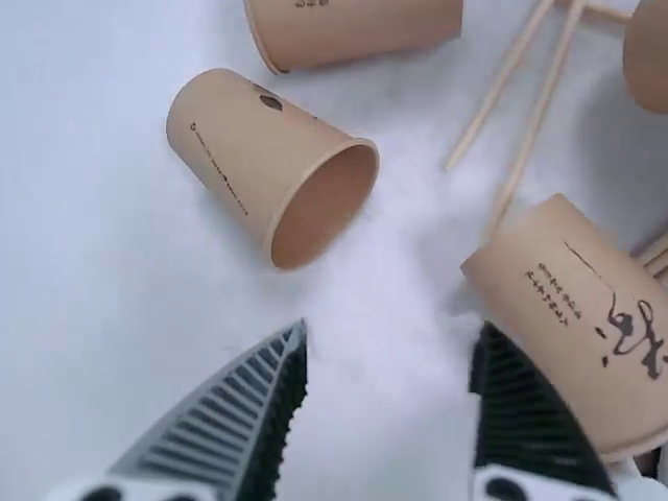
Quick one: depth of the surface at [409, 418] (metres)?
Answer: I'd estimate 0.252 metres.
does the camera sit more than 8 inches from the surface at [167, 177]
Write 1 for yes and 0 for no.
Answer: 1
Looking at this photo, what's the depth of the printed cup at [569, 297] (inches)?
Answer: 6.6 inches from the camera.
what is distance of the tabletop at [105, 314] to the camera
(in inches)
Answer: 12.3 inches, roughly.
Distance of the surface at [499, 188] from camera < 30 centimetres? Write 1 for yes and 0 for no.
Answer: 1
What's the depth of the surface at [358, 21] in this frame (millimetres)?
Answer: Around 194 millimetres.
